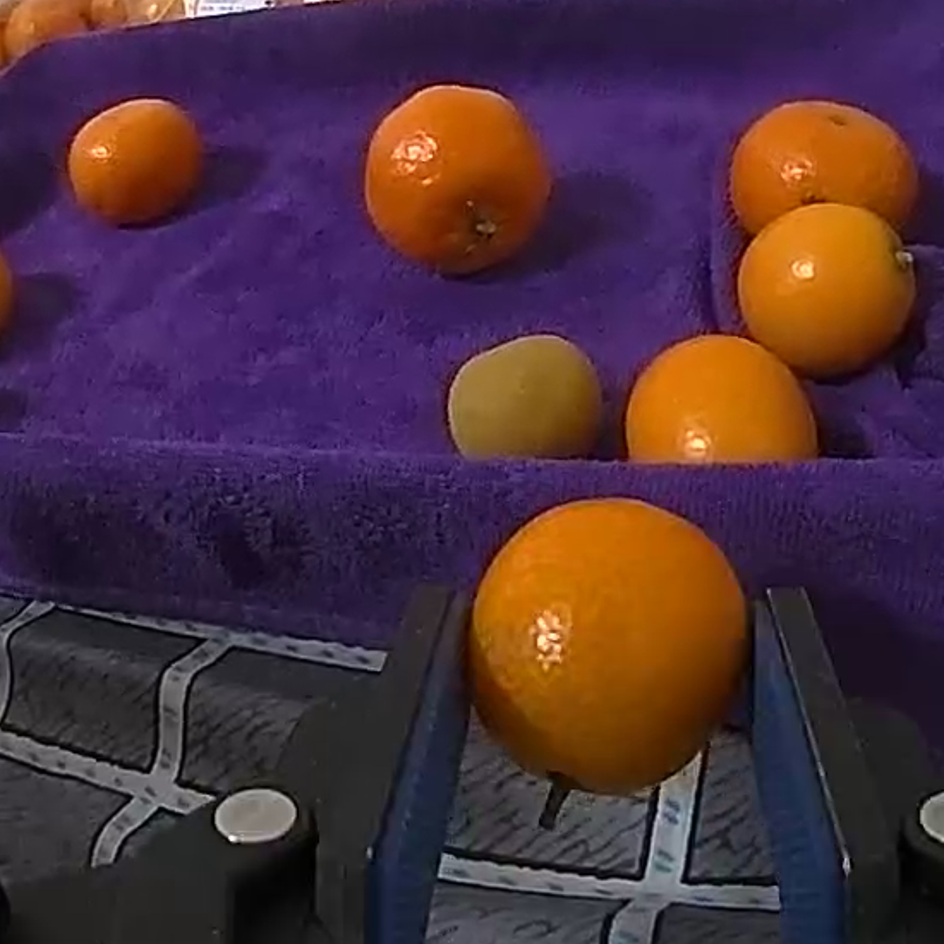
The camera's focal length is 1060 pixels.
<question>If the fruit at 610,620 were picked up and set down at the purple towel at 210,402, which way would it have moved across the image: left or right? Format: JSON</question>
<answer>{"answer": "left"}</answer>
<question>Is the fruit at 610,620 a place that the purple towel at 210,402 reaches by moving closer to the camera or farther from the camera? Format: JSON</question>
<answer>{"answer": "closer"}</answer>
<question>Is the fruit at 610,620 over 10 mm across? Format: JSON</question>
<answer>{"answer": true}</answer>
